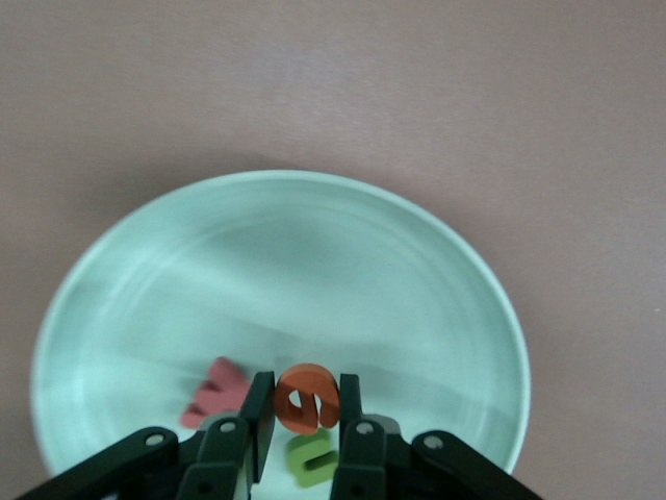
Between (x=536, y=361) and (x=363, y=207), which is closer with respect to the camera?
(x=363, y=207)

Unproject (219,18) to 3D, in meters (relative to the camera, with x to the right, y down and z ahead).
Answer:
(-0.045, -0.090, 0.154)

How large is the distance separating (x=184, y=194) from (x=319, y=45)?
0.08 metres

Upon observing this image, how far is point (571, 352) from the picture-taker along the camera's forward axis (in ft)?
0.62

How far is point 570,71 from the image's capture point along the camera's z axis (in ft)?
0.53

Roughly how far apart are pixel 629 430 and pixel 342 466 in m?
0.18

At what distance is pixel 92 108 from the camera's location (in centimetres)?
15.9

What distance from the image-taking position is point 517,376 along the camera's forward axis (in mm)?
162

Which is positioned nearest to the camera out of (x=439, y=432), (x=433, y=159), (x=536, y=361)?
(x=439, y=432)

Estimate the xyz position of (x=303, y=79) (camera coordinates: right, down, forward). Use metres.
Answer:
(-0.013, -0.068, 0.159)

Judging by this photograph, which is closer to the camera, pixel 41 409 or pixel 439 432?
pixel 439 432

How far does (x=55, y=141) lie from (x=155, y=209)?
2.35 inches

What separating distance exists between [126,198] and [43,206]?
35 millimetres

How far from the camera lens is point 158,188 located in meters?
0.17

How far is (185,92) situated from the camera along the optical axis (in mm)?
159

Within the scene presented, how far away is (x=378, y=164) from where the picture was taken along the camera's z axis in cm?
16.7

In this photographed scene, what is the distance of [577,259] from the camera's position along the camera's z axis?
178 millimetres

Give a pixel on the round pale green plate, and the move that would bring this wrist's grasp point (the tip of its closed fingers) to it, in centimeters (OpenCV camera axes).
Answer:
[312,271], offset (0.1, -5.1, 0.9)
